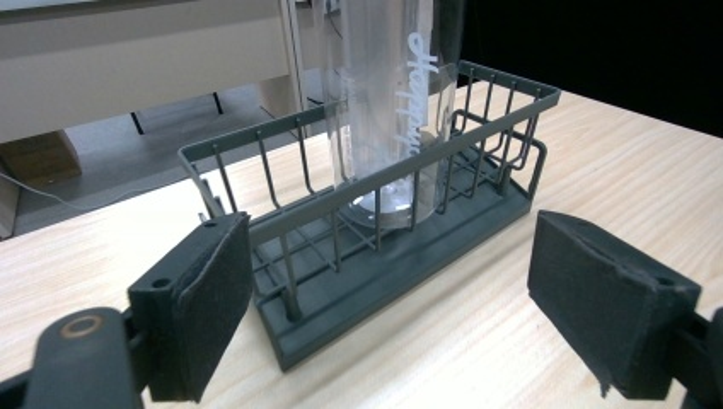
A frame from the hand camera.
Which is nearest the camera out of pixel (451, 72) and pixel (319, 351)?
pixel (451, 72)
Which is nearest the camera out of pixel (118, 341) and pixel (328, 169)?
pixel (118, 341)
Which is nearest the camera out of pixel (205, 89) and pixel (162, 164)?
pixel (205, 89)
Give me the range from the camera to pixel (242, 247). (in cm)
9.1
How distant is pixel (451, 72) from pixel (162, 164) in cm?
177.4
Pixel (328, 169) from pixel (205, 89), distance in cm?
129.5
